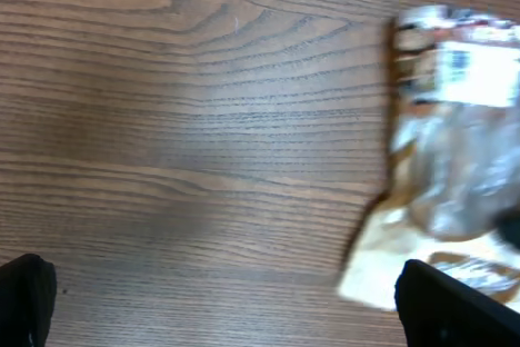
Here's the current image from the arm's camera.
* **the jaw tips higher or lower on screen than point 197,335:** higher
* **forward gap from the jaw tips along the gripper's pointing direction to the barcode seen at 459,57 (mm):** 208
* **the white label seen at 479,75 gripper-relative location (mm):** right 200, then up 1, then forward 205
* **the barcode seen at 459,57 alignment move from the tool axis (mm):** right 182, then up 14
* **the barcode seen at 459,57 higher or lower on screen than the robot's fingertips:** higher
